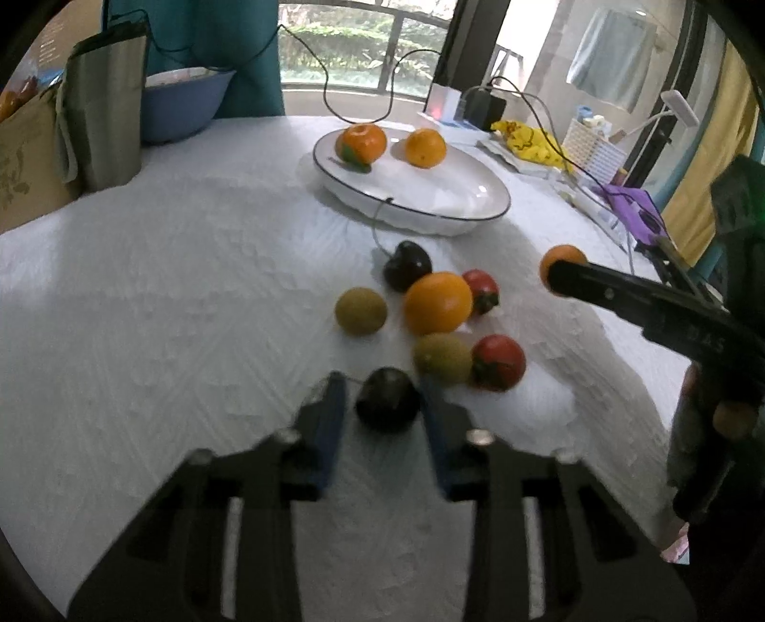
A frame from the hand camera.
In reality, the dark plum-like fruit at (x=388, y=400) is 0.025 m wide.
